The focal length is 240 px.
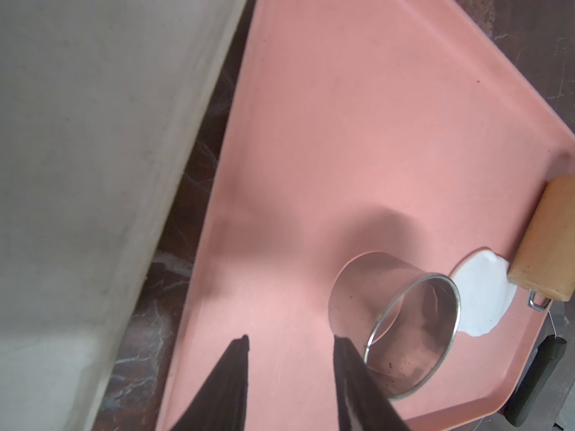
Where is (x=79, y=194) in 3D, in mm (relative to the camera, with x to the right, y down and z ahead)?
(-71, -7, 83)

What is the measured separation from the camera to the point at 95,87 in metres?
0.08

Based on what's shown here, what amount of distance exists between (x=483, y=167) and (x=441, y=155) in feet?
0.16

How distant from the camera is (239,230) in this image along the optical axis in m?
0.11

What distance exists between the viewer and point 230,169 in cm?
9.9

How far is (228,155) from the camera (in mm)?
97

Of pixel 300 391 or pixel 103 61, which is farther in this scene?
pixel 300 391

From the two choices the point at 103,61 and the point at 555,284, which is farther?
the point at 555,284

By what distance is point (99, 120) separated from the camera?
0.08 metres

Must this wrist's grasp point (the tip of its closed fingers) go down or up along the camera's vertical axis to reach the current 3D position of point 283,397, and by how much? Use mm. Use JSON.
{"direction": "down", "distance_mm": 53}

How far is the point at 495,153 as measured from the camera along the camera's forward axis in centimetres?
17.7

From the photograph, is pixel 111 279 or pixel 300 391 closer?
pixel 111 279

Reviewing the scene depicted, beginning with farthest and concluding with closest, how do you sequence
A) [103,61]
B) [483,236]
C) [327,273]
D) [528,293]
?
[528,293] → [483,236] → [327,273] → [103,61]

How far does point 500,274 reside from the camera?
0.709ft

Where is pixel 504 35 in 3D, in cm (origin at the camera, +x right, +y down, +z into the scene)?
(14.1, -11.0, 15.6)

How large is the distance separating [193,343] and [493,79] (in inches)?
8.91

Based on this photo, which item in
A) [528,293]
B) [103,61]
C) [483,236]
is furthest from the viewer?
[528,293]

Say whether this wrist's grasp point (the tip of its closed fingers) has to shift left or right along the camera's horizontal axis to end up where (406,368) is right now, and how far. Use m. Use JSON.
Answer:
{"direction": "right", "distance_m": 0.069}

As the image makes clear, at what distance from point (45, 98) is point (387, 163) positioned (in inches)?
5.70

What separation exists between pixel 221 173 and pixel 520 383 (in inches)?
17.64

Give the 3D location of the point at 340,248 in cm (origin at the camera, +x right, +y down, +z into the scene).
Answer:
(3.0, 1.7, 13.7)

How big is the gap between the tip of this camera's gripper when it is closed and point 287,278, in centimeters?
3.7

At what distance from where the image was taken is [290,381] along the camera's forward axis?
0.15 metres

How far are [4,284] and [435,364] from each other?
0.20 metres

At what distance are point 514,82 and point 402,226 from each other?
11.5 centimetres

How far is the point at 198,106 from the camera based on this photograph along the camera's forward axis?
88 mm

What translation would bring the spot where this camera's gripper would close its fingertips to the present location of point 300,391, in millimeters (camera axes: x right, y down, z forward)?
(8, 53, 56)
